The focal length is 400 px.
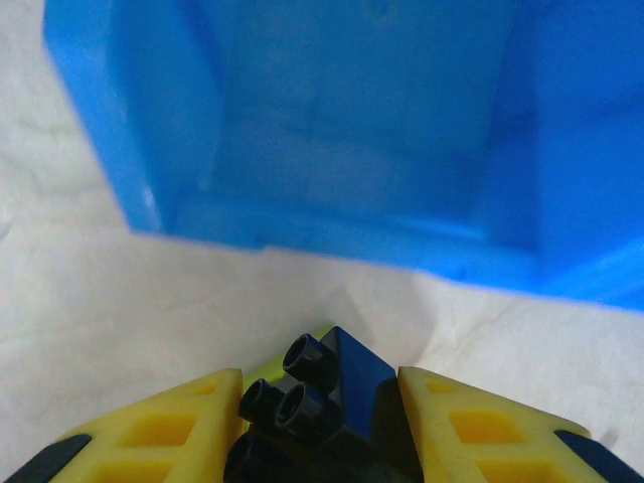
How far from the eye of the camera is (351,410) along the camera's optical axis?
7.2cm

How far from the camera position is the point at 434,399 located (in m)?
0.073

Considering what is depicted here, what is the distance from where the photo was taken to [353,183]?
183mm

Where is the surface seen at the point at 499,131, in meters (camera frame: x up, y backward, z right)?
(0.051, -0.179, 0.083)

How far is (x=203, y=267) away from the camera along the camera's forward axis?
0.594ft

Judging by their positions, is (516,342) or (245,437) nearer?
(245,437)

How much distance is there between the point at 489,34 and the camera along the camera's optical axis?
186mm

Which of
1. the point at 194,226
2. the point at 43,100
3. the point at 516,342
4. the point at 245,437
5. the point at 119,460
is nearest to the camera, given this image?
the point at 119,460

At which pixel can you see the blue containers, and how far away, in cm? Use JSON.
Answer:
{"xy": [332, 236], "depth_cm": 12.9}

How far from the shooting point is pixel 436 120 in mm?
185

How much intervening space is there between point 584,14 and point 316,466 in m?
0.170

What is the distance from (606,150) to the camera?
120 millimetres

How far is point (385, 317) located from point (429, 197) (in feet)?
0.201

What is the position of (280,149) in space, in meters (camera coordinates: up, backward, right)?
(0.042, -0.178, -0.016)

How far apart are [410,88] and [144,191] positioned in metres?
0.134

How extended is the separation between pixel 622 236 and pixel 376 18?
0.136 metres

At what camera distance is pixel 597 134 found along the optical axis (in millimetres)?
124

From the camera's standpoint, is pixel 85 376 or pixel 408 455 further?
pixel 85 376
